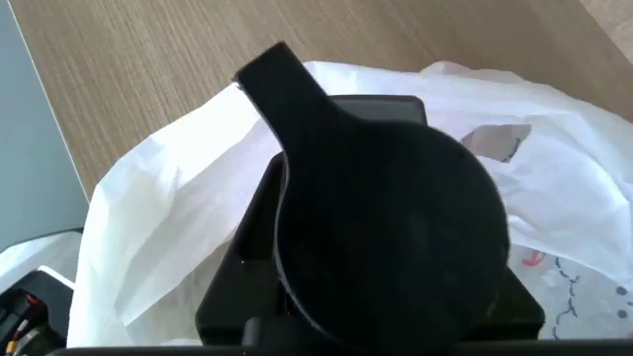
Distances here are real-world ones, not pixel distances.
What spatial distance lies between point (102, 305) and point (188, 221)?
0.061 m

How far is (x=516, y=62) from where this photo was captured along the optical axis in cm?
29.5

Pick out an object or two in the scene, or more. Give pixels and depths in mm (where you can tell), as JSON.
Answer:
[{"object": "bag", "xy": [158, 227], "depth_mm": 180}, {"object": "dark box", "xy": [242, 277]}]

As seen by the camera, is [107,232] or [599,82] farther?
[599,82]

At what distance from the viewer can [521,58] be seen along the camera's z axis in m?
0.296

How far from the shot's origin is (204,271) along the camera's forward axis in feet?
0.693

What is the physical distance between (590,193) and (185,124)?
21.7 cm

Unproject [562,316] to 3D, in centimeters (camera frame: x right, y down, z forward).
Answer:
(14.9, 8.6, 19.2)

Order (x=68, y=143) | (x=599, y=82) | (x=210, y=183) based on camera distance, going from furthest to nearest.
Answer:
(x=599, y=82), (x=68, y=143), (x=210, y=183)

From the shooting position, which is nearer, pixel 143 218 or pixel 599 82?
pixel 143 218

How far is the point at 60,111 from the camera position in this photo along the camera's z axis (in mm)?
248

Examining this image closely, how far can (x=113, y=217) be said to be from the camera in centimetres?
16.0

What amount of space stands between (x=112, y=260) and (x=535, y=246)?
0.231 metres

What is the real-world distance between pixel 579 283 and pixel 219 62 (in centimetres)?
29.5

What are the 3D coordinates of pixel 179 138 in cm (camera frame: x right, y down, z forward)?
(-7.3, -1.9, 17.4)

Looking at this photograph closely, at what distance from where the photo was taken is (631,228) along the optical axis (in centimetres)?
15.9

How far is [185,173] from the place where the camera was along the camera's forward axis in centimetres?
17.7

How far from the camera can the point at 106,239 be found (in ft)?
0.504
